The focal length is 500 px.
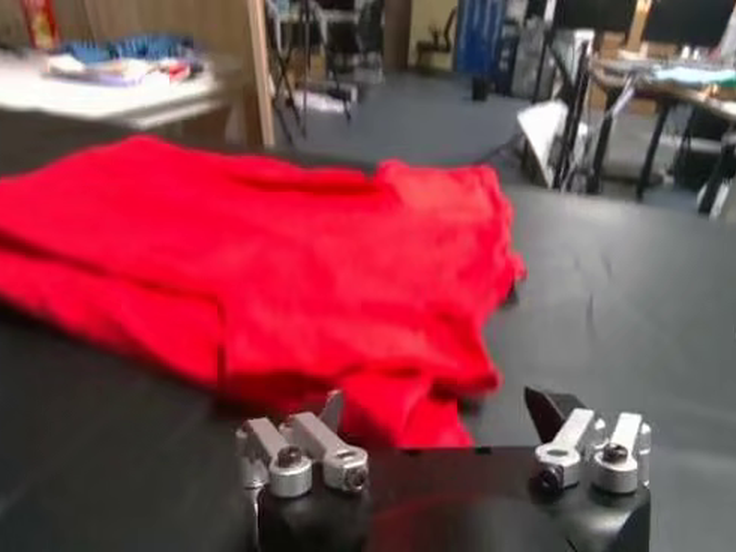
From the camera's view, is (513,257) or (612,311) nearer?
(612,311)

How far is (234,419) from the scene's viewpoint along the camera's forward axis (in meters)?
0.263

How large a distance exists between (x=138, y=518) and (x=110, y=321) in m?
0.145

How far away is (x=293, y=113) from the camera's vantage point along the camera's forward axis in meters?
4.320

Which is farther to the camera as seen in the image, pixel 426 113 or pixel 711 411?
pixel 426 113

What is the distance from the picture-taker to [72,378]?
0.289 meters

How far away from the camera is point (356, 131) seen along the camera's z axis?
411.6 centimetres

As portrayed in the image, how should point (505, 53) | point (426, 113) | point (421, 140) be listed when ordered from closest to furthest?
point (421, 140) → point (426, 113) → point (505, 53)

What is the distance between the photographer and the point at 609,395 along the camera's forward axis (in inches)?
11.06

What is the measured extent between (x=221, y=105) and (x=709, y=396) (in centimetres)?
118.8

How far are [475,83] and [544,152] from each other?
3.095 m

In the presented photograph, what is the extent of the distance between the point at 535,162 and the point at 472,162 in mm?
441

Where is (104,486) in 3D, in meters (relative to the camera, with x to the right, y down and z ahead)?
(-0.117, 0.094, 0.229)

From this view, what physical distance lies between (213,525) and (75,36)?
1.740 metres

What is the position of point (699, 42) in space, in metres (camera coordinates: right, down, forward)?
(2.213, -1.560, 3.113)

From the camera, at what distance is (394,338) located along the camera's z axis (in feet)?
0.965

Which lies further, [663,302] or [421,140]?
[421,140]

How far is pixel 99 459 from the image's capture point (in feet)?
0.792

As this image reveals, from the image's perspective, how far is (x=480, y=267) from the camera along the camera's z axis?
15.23 inches

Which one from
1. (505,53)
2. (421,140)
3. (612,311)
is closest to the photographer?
(612,311)

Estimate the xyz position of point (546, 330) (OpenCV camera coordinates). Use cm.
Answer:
(12.5, 3.8, 33.5)

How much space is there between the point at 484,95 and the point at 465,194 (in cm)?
562.2

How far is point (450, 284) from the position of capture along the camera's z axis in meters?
0.366
